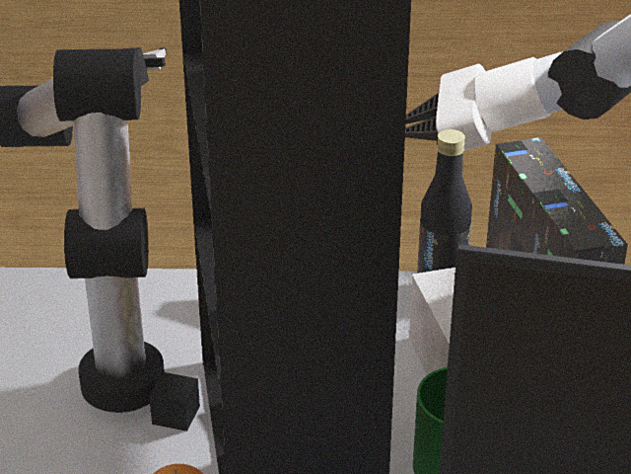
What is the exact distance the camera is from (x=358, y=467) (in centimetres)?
121.6

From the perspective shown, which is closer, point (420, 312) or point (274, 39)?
point (274, 39)

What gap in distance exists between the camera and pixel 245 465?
1191mm

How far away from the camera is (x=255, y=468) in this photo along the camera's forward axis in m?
1.195

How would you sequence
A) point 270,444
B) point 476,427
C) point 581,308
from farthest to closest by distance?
point 270,444
point 476,427
point 581,308

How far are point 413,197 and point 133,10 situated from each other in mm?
1387

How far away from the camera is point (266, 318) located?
109.7cm

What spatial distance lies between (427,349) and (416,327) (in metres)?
0.040

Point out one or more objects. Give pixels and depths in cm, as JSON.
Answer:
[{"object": "bottle", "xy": [445, 207], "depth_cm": 149.7}]

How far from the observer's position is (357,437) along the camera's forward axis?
3.917 feet

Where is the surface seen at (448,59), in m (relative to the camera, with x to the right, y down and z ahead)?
(0.402, -0.536, 3.937)

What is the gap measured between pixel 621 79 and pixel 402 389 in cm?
42.2

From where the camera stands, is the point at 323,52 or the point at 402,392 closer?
the point at 323,52

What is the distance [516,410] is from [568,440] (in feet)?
0.161

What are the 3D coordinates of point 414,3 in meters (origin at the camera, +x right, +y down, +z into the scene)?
(0.325, -0.765, 4.264)

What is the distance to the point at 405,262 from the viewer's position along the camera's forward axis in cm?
308.6

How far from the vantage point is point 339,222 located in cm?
105.3

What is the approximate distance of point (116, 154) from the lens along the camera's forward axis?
1.309 metres
